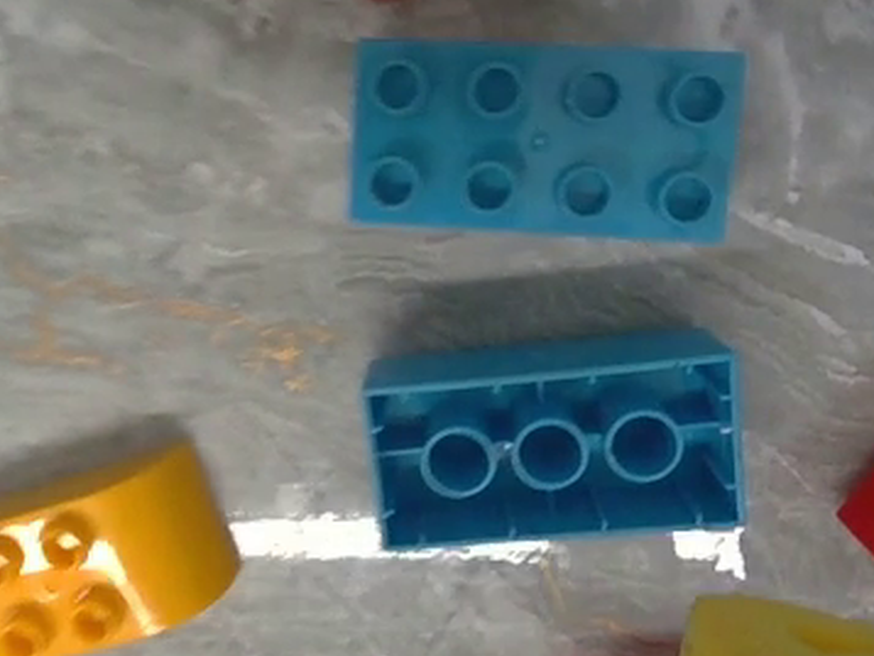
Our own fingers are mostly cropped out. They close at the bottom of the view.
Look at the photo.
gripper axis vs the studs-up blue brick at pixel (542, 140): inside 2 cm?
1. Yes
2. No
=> 2
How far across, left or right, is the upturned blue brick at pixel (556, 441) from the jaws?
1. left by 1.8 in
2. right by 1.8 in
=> 2
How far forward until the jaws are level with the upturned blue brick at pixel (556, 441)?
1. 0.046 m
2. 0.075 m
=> 2
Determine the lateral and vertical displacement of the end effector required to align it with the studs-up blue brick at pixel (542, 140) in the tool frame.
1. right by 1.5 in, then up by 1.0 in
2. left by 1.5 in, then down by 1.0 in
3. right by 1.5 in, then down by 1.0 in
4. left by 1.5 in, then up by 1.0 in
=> 1
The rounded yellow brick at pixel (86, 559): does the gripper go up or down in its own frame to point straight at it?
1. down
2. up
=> 1
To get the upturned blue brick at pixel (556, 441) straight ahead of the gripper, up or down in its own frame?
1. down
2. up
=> 1
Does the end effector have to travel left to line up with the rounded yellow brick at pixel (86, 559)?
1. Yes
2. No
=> 1
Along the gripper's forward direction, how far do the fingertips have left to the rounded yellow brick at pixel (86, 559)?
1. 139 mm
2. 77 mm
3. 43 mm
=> 2
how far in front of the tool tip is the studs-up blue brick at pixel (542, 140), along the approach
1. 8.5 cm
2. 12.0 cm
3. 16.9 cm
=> 1
